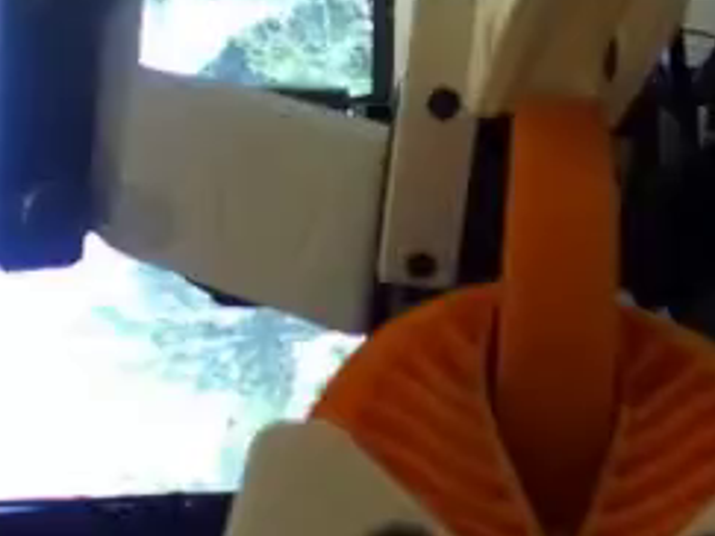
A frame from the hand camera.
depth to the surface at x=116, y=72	329 mm.
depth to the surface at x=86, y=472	2270 mm.
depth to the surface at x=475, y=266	282 mm.
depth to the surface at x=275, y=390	2356 mm.
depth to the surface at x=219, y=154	319 mm.
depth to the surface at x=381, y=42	2682 mm.
